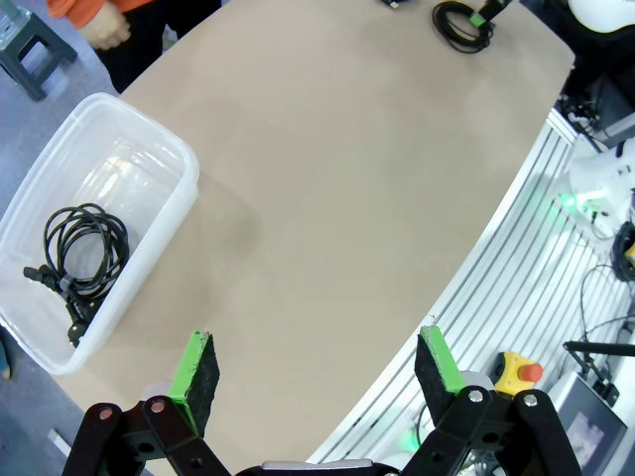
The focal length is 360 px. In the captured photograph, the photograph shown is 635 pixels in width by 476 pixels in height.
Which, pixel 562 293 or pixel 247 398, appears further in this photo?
pixel 562 293

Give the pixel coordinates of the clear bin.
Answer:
(190,173)

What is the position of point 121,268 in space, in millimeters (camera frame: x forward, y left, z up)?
(433, 260, -32)

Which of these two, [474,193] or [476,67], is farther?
[476,67]

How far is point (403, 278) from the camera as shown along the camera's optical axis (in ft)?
1.66

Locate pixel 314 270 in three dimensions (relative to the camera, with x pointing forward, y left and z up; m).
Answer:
(0.495, 0.003, -0.035)

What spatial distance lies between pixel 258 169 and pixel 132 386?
1.210 ft

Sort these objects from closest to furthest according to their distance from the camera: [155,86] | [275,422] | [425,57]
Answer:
[275,422]
[155,86]
[425,57]

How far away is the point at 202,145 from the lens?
50.4cm

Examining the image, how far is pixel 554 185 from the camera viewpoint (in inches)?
28.14

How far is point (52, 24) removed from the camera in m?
1.43

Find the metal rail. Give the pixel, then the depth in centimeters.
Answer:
(516, 278), 67.7 centimeters

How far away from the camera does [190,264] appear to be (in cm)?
48.0

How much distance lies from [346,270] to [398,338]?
0.12 m

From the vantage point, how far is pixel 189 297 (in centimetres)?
47.4

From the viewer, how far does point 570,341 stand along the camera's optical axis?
0.62 meters

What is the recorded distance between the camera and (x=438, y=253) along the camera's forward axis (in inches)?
20.27

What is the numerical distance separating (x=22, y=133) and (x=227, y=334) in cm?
180.5

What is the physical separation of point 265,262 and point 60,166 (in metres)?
0.33
